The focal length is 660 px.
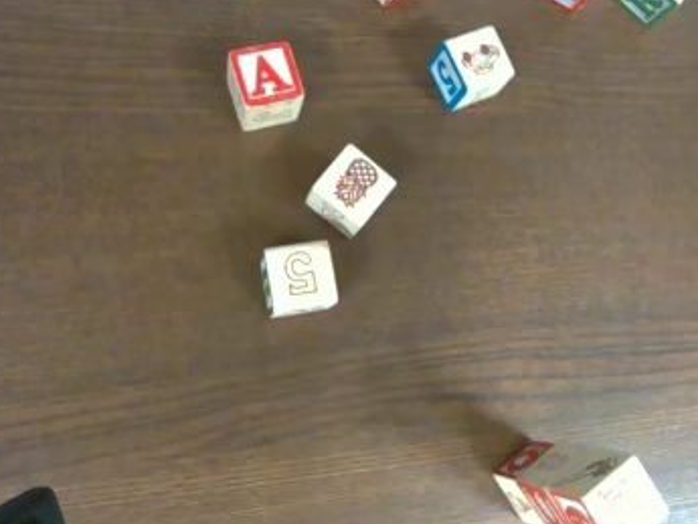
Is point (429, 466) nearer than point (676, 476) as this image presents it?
Yes

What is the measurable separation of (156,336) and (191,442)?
53 mm

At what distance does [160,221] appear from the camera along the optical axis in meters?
0.332

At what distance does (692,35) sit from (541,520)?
0.329 metres

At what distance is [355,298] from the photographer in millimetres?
343

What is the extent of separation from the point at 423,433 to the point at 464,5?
0.251 metres

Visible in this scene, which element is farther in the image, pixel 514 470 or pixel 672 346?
pixel 672 346

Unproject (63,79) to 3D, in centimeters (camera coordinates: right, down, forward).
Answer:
(-14.0, -8.9, 33.6)

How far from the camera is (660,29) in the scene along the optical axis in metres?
0.421

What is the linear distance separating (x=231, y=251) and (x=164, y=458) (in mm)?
104

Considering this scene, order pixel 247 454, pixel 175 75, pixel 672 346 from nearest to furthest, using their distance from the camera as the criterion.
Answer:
pixel 247 454, pixel 175 75, pixel 672 346

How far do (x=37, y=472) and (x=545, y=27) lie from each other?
0.368m

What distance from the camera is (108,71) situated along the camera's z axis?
13.44 inches

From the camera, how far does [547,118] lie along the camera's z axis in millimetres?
389

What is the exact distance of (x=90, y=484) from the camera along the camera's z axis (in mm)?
301

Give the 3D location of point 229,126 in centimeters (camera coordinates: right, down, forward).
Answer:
(-6.1, -7.0, 34.9)

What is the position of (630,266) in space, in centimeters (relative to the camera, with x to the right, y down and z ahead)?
(16.8, 0.2, 38.1)

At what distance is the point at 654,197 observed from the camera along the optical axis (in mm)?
395

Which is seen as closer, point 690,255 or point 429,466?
point 429,466

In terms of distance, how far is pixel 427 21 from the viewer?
386 millimetres

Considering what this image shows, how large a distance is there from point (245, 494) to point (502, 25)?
30.3 cm

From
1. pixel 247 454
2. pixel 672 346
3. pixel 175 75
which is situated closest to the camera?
pixel 247 454

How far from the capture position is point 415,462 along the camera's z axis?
0.331 m
